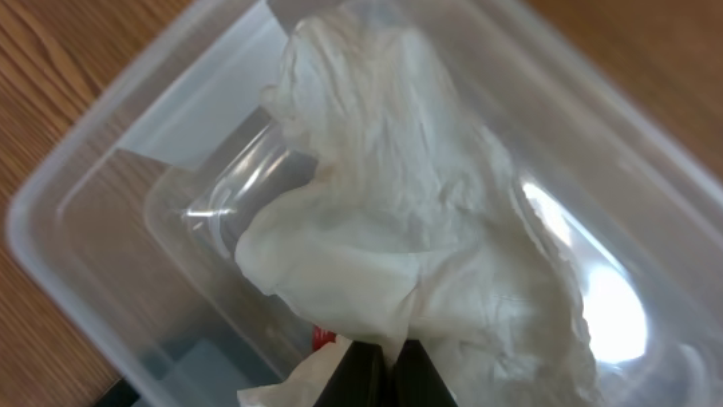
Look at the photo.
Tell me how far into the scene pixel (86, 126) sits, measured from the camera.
Approximately 27.2 centimeters
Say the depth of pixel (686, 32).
Approximately 25.1 centimeters
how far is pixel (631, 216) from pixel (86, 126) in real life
Approximately 33.2 centimeters
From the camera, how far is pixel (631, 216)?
Approximately 24.7 centimeters
